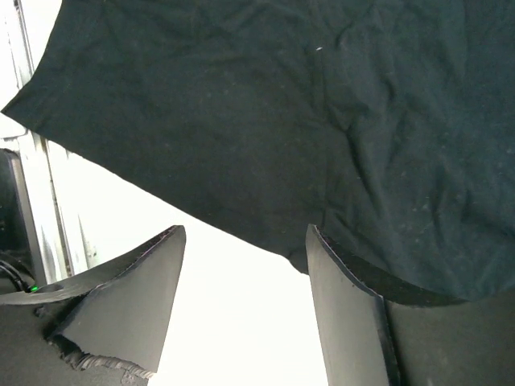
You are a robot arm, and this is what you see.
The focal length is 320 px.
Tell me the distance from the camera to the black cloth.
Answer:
~232 millimetres
